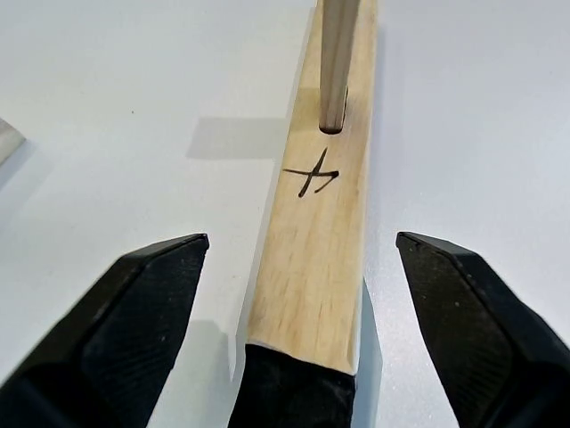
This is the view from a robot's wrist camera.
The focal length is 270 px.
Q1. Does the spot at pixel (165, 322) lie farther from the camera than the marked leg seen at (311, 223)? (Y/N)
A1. N

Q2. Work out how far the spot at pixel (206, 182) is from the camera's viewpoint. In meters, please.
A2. Estimated at 0.159 m.

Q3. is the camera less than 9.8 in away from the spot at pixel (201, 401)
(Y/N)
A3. Y

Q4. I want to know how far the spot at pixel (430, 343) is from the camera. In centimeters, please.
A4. That's 7.7 cm.

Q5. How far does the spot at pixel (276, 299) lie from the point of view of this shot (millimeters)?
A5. It's roughly 95 mm from the lens.

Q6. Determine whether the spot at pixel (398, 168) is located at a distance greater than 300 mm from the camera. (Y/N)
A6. N

